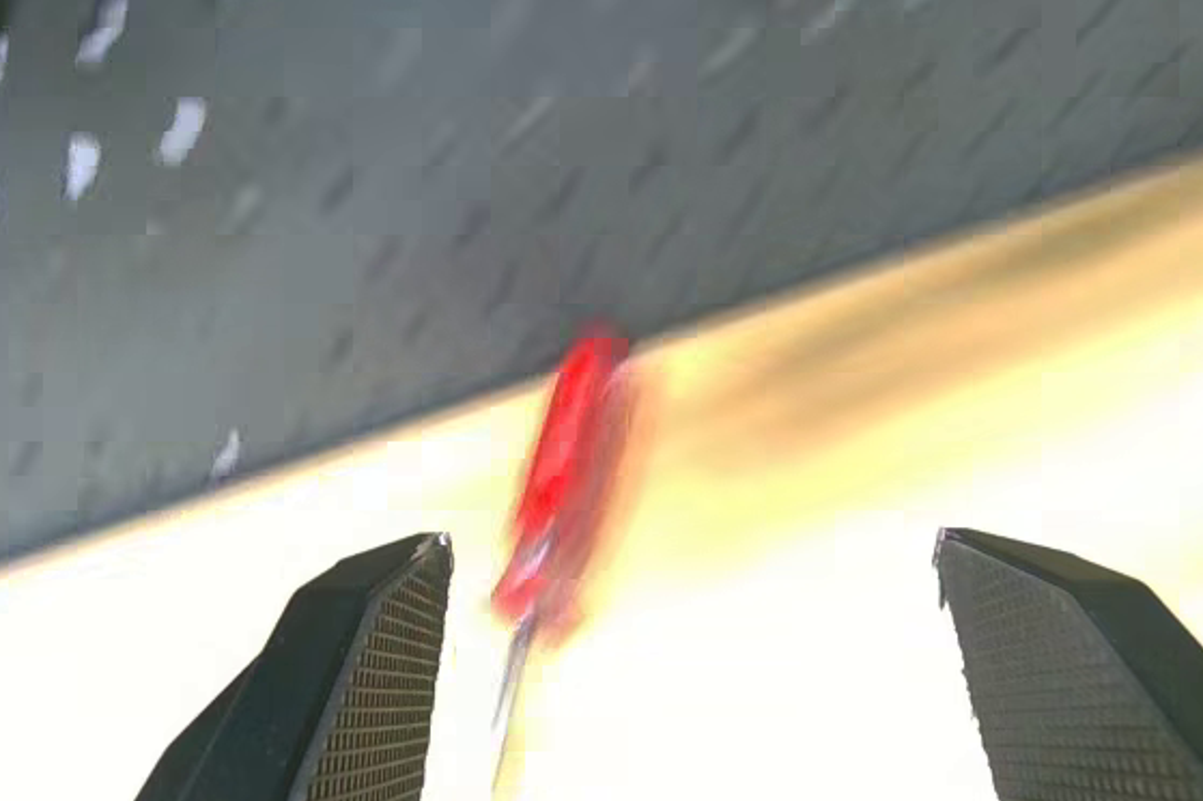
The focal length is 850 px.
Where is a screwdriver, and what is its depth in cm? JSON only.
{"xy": [577, 453], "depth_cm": 23.0}
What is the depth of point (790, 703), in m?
0.201
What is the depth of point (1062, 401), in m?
0.227
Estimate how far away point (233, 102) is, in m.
0.170
